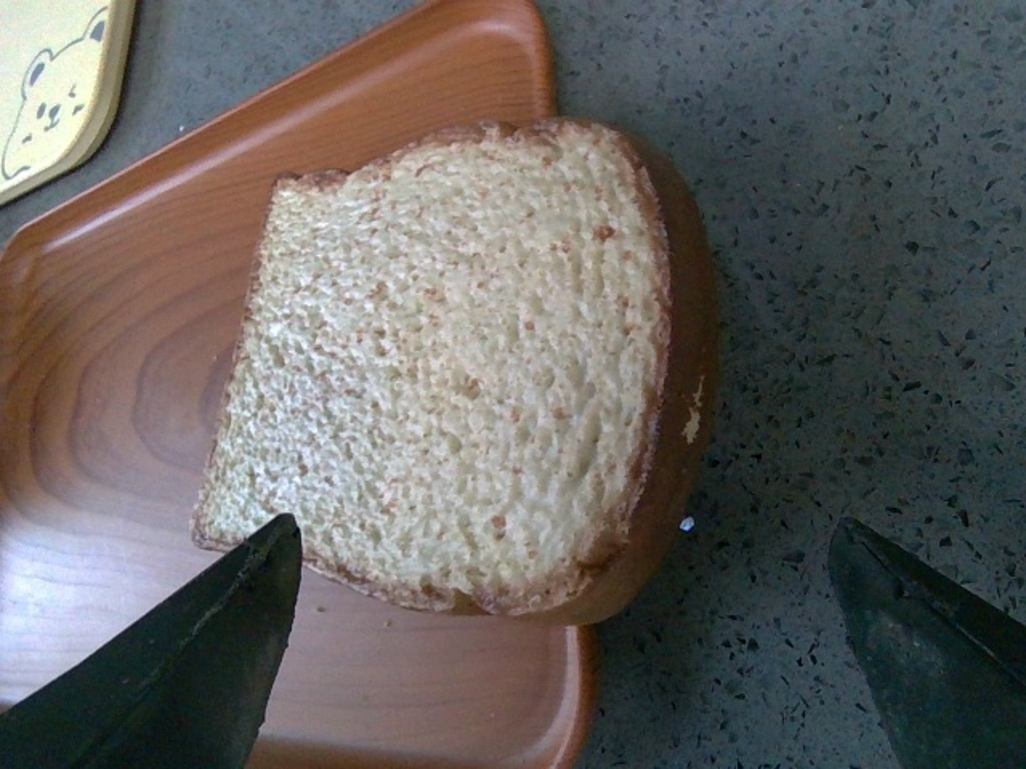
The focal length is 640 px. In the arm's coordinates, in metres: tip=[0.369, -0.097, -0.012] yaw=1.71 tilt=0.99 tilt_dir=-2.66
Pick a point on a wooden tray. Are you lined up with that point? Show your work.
Wooden tray: pixel (122, 287)
Where the gripper would land if it went straight down: (582, 542)
Gap right in the picture ~ -0.219 m
Gap up in the picture ~ 0.125 m
Picture right, in the arm's axes = (cos(yaw), sin(yaw)) = (cos(1.71), sin(1.71)) = (-0.139, 0.990)
Picture up, in the arm's axes = (-sin(yaw), cos(yaw)) = (-0.990, -0.139)
Move = gap right * picture right + gap up * picture up = -0.219 * (-0.139, 0.990) + 0.125 * (-0.990, -0.139) = (-0.093, -0.234) m
New position = tip + move = (0.369, -0.097) + (-0.093, -0.234) = (0.276, -0.331) m
Distance to move = sqrt((-0.093)**2 + (-0.234)**2) = 0.252 m
Lined up (within 0.02 m)? 0.252 >= 0.02, so no
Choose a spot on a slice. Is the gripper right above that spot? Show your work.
Slice: pixel (468, 393)
Where the gripper would land if it went straight down: (582, 542)
Gap right in the picture ~ -0.025 m
Gap up in the picture ~ 0.032 m
Picture right, in the arm's axes = (cos(yaw), sin(yaw)) = (cos(1.71), sin(1.71)) = (-0.139, 0.990)
Picture up, in the arm's axes = (-sin(yaw), cos(yaw)) = (-0.990, -0.139)
Move = gap right * picture right + gap up * picture up = -0.025 * (-0.139, 0.990) + 0.032 * (-0.990, -0.139) = (-0.028, -0.029) m
New position = tip + move = (0.369, -0.097) + (-0.028, -0.029) = (0.341, -0.126) m
Distance to move = sqrt((-0.028)**2 + (-0.029)**2) = 0.040 m
Lined up (within 0.02 m)? 0.040 >= 0.02, so no
